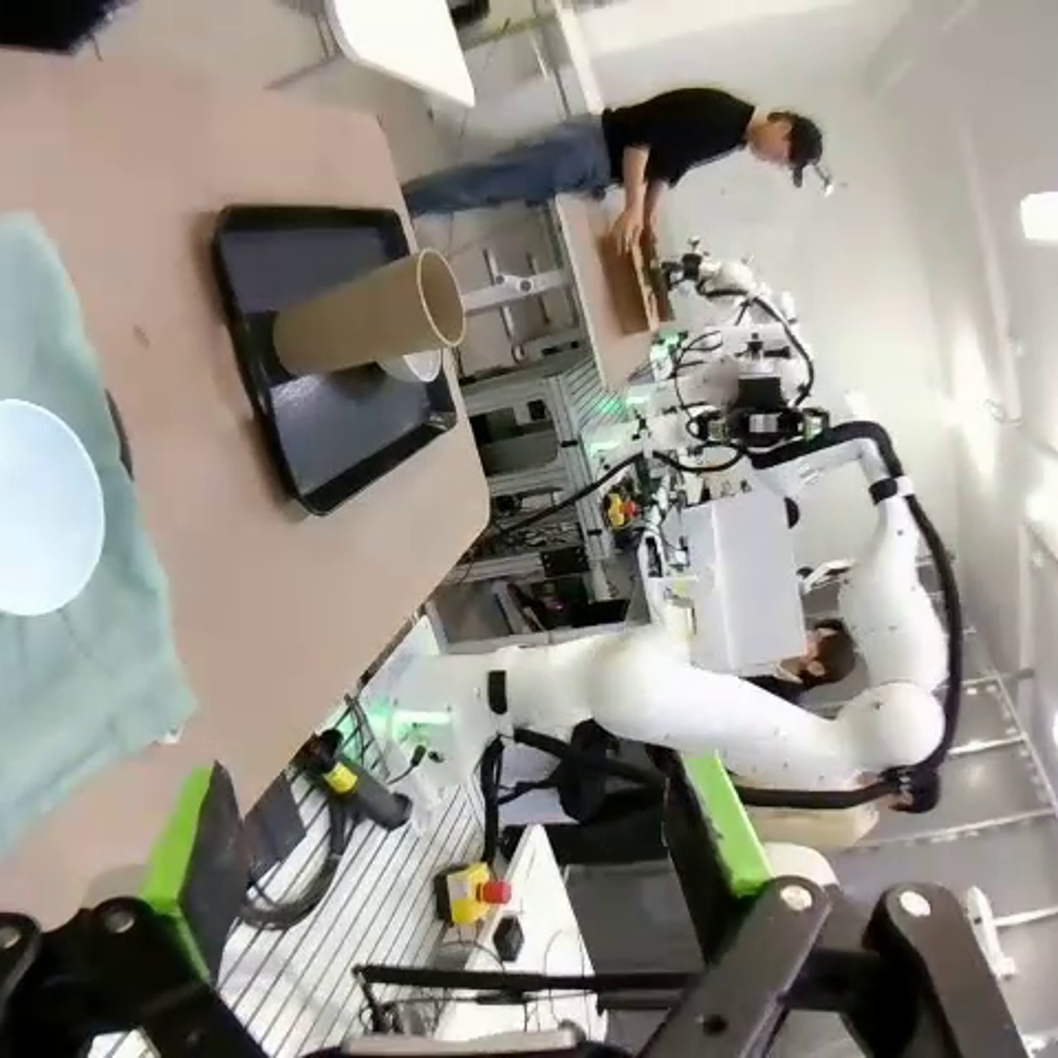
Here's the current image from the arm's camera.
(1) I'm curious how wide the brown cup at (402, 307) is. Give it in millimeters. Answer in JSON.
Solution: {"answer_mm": 70}
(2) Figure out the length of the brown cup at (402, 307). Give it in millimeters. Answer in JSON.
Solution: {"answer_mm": 172}
